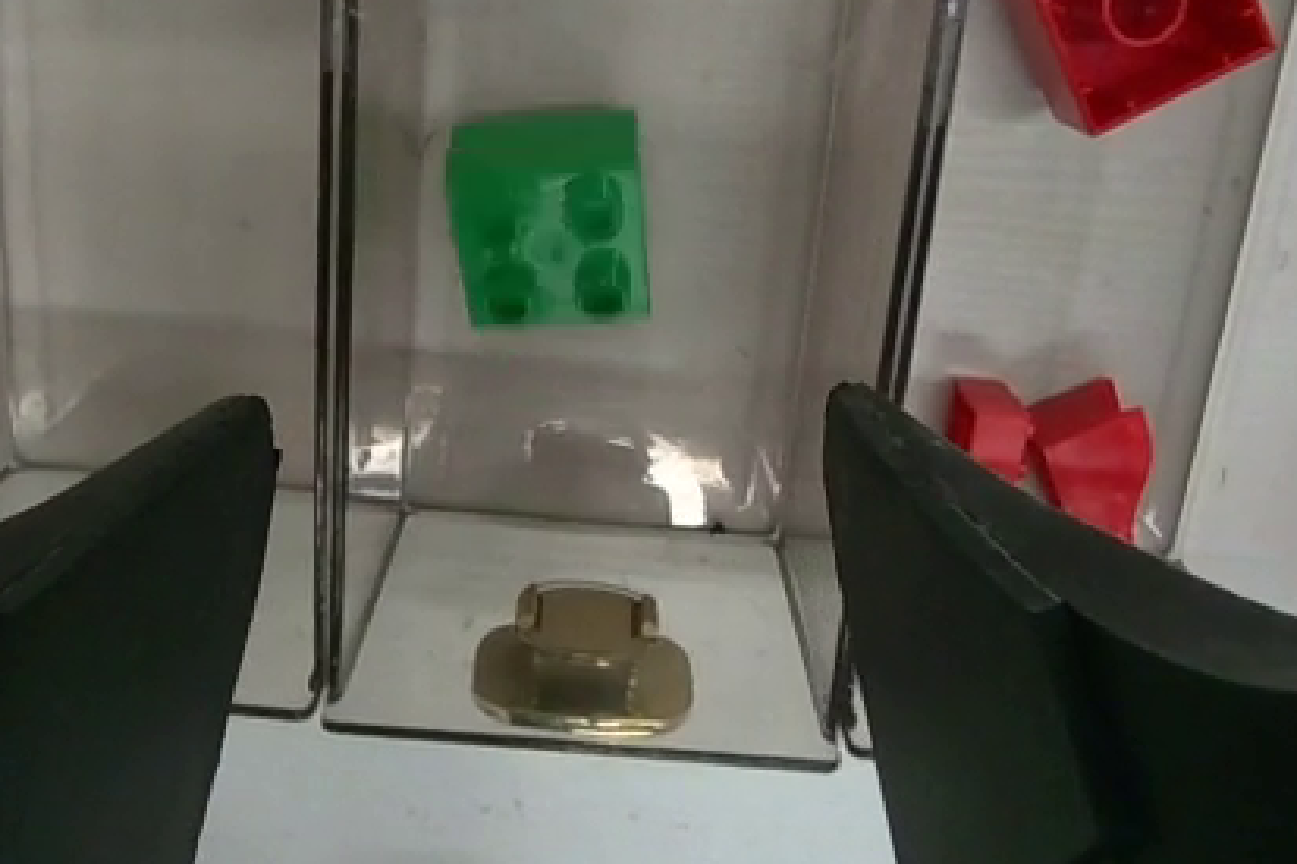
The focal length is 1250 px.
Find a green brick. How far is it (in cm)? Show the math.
Position in the image: (544, 199)
Edge pixels: (541, 111), (552, 321)
Size in the image = sqrt((552 - 541)^2 + (321 - 111)^2) = 210 px
Physical size ≈ 3.7 cm
Depth = focal length * physical size / size in the image = 1250 * 3.7 / 210 = 22.0 cm
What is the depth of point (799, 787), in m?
0.266
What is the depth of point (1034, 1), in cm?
19.6
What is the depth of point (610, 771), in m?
0.265
